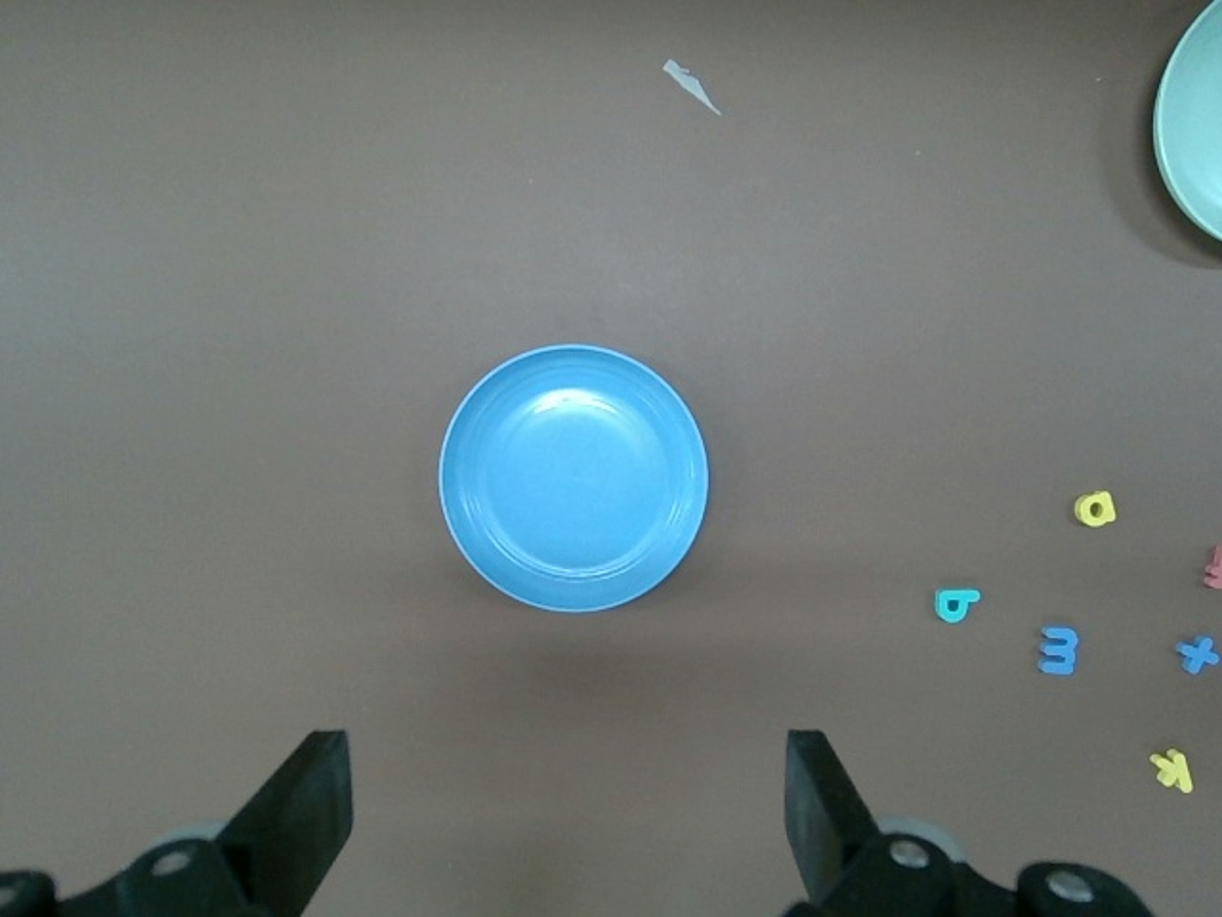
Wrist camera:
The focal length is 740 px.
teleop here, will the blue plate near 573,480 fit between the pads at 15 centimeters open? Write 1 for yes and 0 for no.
0
